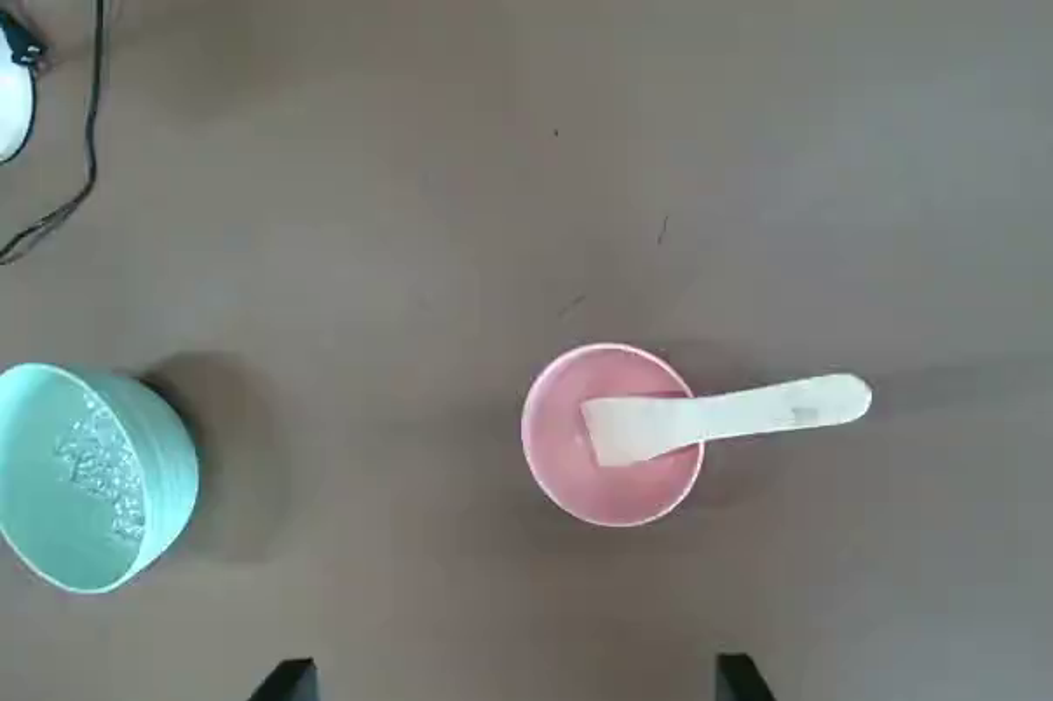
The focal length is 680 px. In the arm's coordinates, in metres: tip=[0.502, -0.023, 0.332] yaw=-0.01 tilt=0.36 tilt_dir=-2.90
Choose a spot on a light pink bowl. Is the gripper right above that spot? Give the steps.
Light pink bowl: at (633, 496)
Spot straight below the gripper: (700, 424)
Error right in the image: about -0.046 m
Error up in the image: about -0.057 m
Image right, in the arm's axes = (cos(yaw), sin(yaw)) = (cos(-0.01), sin(-0.01)) = (1.000, -0.010)
Image up, in the arm's axes = (-sin(yaw), cos(yaw)) = (0.010, 1.000)
Move = error right * image right + error up * image up = -0.046 * (1.000, -0.010) + (-0.057) * (0.010, 1.000) = (-0.047, -0.057) m
Goal = tip + move = (0.502, -0.023) + (-0.047, -0.057) = (0.455, -0.080) m
Distance to move = sqrt((-0.047)^2 + (-0.057)^2) = 0.074 m
Lined up (within 0.02 m)? 0.074 >= 0.02, so no
